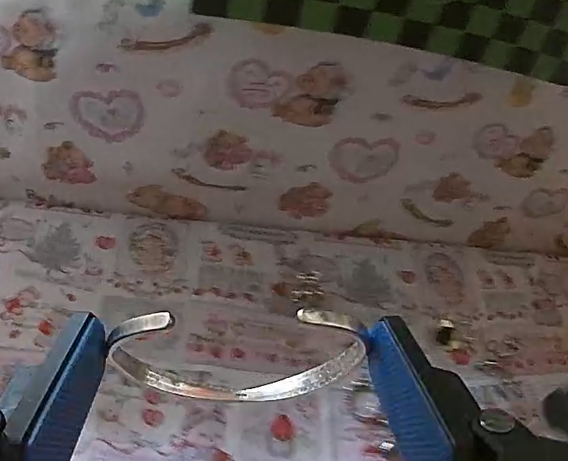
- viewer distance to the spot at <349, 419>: 219 millimeters
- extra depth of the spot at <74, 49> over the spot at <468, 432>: 115 millimeters
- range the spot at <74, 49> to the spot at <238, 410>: 178 millimeters
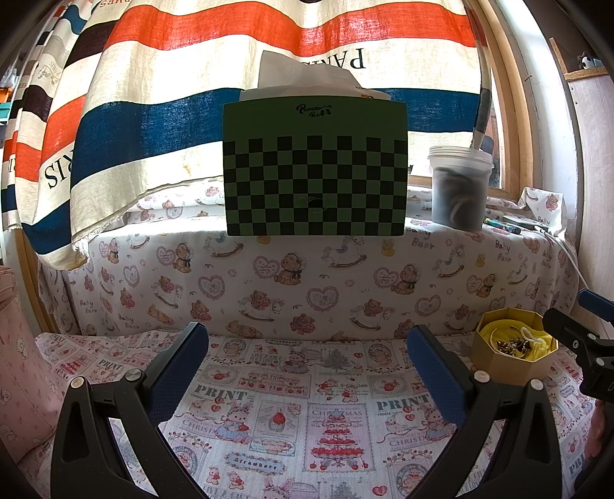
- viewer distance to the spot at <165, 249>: 255 millimeters
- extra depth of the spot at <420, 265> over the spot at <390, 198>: 41 millimeters
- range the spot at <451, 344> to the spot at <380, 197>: 213 millimeters
